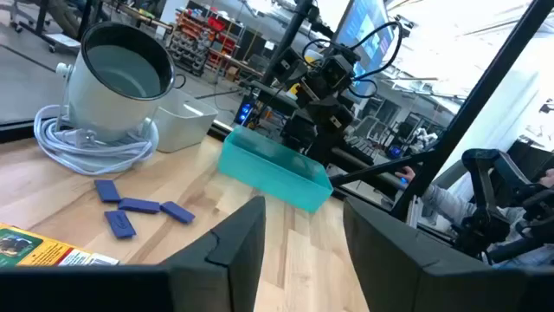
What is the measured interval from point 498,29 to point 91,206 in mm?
4471

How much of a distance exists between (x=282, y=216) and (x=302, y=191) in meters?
0.09

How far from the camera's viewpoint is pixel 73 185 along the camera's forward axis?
32.2 cm

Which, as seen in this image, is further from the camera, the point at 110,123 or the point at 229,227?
the point at 110,123

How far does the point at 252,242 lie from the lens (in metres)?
0.08

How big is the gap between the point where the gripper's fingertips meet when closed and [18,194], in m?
0.32

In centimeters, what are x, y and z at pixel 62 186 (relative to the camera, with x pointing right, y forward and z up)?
(-24.5, 31.4, -3.2)

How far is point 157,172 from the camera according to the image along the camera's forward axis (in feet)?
1.45

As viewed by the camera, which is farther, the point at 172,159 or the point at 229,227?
the point at 172,159

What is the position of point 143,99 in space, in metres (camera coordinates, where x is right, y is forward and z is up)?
(-0.178, 0.365, 0.077)

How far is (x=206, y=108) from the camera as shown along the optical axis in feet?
2.32

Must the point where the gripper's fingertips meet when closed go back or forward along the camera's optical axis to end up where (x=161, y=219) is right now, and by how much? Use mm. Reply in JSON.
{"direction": "forward", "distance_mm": 225}

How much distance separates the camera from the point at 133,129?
0.44m

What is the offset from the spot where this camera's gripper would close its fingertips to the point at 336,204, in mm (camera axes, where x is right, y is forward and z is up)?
(131, 590, -97)

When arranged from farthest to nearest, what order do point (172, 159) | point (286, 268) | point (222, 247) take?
point (172, 159) → point (286, 268) → point (222, 247)

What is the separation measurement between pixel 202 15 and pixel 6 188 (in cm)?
337.9

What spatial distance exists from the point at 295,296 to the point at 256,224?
26.2cm

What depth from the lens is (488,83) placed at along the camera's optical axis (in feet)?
2.09

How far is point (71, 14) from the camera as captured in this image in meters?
3.05

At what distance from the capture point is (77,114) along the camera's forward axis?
0.39 m

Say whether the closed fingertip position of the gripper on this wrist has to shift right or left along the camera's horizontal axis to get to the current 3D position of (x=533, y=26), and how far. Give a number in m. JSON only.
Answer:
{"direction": "right", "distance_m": 0.534}

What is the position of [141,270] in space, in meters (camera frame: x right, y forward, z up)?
(-0.017, 0.035, -0.014)

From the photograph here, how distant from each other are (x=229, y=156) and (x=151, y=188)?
0.20 meters

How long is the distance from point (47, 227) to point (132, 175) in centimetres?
14.9

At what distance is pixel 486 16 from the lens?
3.36 metres

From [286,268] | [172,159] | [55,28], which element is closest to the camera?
[286,268]

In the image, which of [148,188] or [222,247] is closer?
[222,247]
